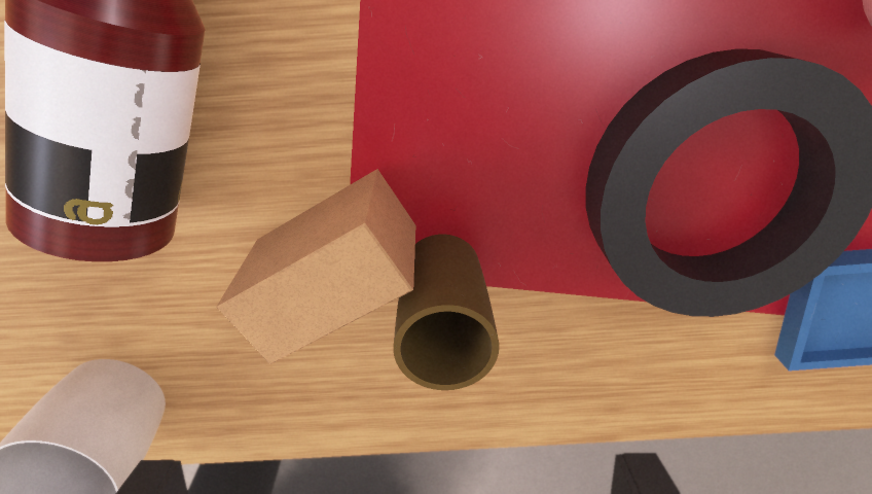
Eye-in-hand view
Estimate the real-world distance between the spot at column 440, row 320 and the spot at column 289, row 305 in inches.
3.0 inches.
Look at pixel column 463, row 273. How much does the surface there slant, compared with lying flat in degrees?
88 degrees.
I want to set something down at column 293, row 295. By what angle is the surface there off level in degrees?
0 degrees.
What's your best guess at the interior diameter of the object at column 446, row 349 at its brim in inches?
1.4 inches.
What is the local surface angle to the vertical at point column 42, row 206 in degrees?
81 degrees.
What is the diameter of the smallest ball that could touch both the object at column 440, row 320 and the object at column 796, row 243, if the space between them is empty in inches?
2.1 inches.
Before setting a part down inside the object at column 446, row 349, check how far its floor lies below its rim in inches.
2.3 inches.
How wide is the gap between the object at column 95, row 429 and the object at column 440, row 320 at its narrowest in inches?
5.7 inches.
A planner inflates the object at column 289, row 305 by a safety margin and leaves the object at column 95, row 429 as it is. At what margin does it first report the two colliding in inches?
3.8 inches.
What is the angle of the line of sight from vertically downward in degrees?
27 degrees.
